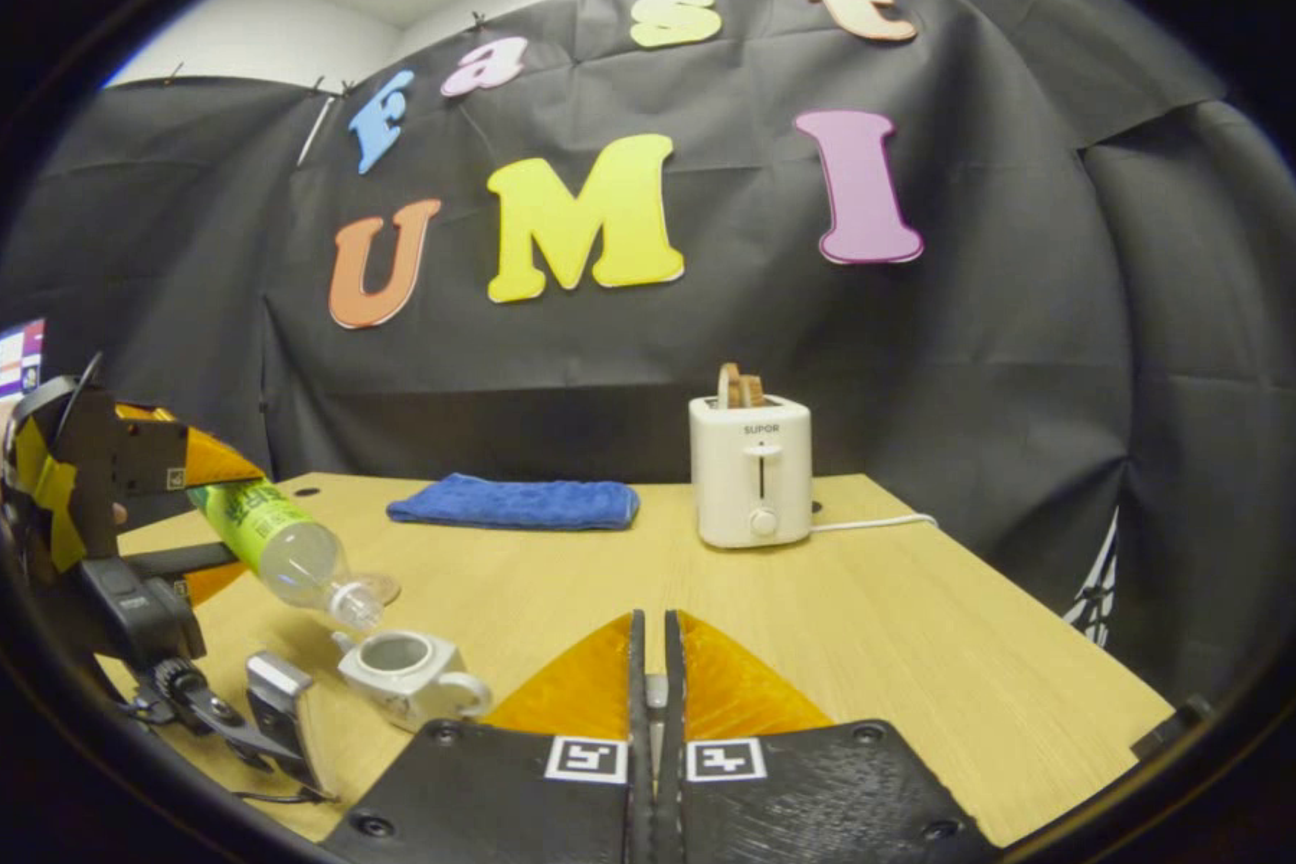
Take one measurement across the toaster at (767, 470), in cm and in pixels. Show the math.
Actual size ≈ 12.6 cm
Endpoints: (691, 474), (810, 469)
Apparent size = sqrt((810 - 691)^2 + (474 - 469)^2) = 119 px
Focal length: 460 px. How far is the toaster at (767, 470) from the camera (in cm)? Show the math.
Distance from the camera = focal length * actual size / apparent size = 460 * 12.6 / 119 = 48.7 cm
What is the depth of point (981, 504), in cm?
58.7
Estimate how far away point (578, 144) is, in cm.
69.9
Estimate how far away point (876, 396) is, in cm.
63.9
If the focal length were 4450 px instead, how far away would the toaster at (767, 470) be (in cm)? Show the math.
Distance from the camera = focal length * actual size / apparent size = 4450 * 12.6 / 119 = 471.2 cm
